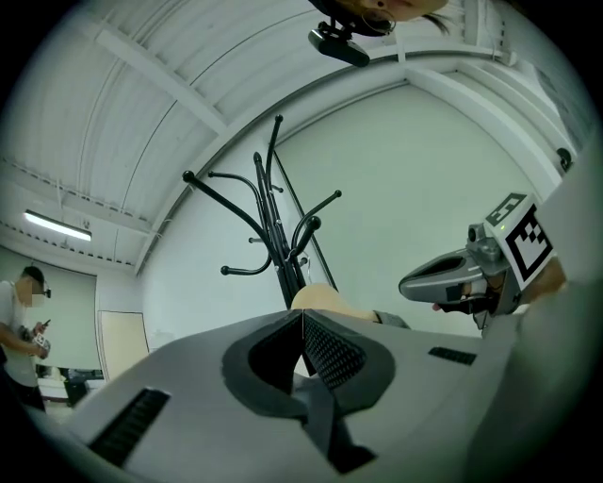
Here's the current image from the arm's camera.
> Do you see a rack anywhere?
yes
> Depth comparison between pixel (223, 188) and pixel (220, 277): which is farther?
pixel (223, 188)
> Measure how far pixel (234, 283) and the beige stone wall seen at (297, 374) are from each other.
This image doesn't seem to have a beige stone wall in it.
